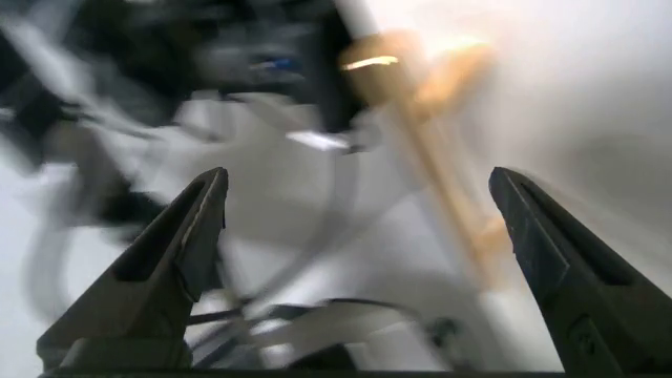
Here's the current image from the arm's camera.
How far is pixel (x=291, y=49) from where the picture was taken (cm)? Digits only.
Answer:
20.2
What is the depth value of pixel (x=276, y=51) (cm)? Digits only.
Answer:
20.9
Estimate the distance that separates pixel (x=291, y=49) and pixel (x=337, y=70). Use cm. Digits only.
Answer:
2.9
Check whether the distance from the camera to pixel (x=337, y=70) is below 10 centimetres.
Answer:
Nope.
